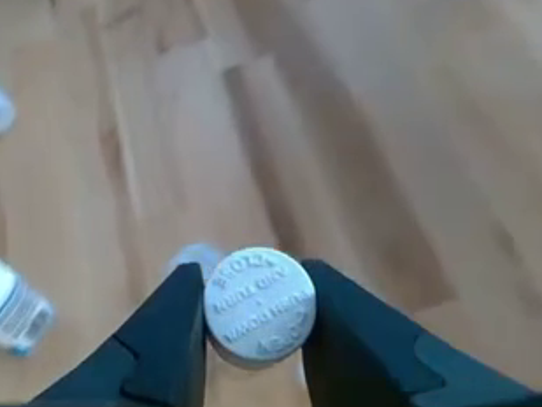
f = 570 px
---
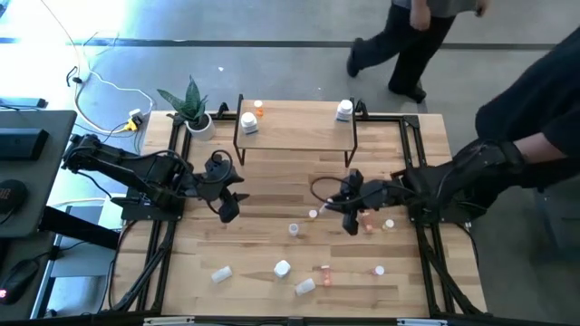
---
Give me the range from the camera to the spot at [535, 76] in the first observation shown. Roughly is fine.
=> Approx. 0.42 meters
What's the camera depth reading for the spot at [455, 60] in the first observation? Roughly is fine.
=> Approx. 0.43 meters
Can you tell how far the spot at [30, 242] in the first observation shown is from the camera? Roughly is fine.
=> Approx. 0.39 meters
